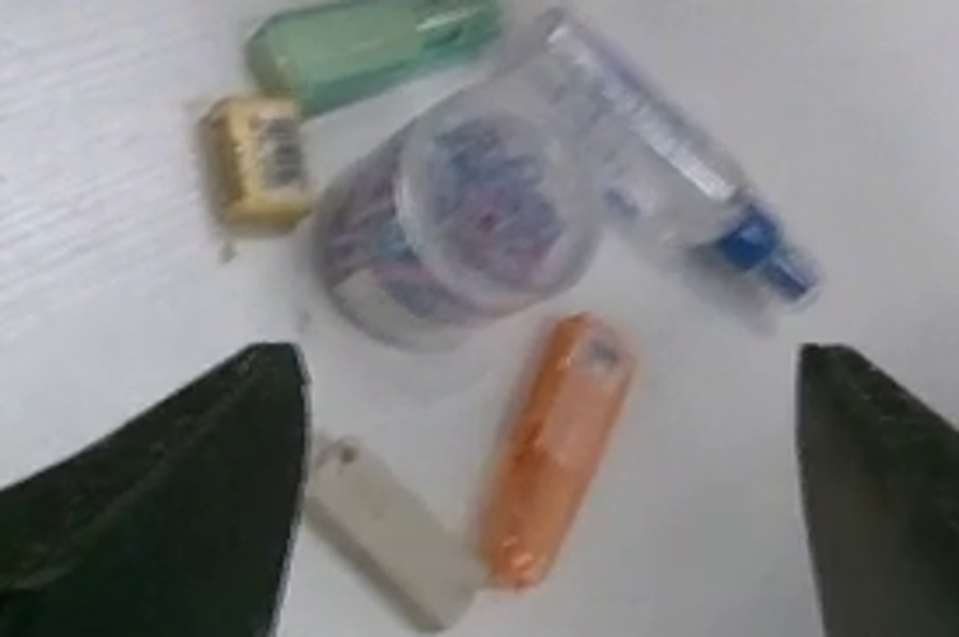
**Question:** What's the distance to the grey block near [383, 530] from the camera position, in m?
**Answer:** 0.352 m

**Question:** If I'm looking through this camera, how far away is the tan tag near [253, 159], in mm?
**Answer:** 357 mm

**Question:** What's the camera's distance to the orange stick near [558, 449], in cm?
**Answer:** 39.1 cm

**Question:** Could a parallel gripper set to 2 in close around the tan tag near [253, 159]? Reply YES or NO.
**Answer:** YES

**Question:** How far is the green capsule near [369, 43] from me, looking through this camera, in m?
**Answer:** 0.392 m

